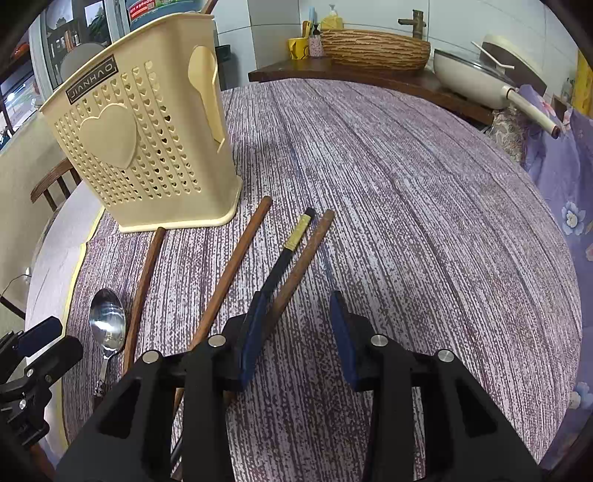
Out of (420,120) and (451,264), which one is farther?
(420,120)

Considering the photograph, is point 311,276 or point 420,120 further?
point 420,120

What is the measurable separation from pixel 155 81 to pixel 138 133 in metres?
0.038

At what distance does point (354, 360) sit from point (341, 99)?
40.2 centimetres

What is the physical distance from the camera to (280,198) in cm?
18.9

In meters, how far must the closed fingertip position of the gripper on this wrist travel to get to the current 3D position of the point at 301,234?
0.050

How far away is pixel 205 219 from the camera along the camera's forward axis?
0.172 m

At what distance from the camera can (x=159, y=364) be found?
60mm

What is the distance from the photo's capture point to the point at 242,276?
0.479ft

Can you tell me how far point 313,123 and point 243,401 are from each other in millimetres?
304

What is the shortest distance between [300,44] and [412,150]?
850 millimetres

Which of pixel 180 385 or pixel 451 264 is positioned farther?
pixel 451 264

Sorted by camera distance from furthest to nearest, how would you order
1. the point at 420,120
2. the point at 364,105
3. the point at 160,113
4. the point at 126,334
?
the point at 364,105 → the point at 420,120 → the point at 126,334 → the point at 160,113

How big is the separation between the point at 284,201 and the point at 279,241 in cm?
4.1

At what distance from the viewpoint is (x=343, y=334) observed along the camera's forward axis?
3.36 inches

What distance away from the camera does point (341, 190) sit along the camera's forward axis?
0.624 feet

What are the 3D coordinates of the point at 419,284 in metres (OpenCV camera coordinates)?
(0.081, 0.029, 0.133)

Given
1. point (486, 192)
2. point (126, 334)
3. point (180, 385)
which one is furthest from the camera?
point (486, 192)

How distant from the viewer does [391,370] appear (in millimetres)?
60

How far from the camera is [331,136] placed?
24.6cm

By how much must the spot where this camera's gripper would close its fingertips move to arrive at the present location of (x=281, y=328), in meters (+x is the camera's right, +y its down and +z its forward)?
(-0.010, 0.014, -0.006)

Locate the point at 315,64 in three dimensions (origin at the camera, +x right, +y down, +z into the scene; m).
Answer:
(0.063, -0.600, 0.611)

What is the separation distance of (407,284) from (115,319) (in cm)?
19.9

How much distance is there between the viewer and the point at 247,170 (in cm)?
21.9

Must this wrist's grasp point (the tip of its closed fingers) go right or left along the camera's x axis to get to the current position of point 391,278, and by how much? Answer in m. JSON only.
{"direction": "right", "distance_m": 0.060}

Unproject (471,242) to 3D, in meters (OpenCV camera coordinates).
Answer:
(0.144, 0.002, 0.148)

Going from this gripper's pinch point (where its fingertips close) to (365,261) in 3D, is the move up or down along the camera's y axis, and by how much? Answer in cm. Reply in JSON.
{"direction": "up", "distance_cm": 2.2}
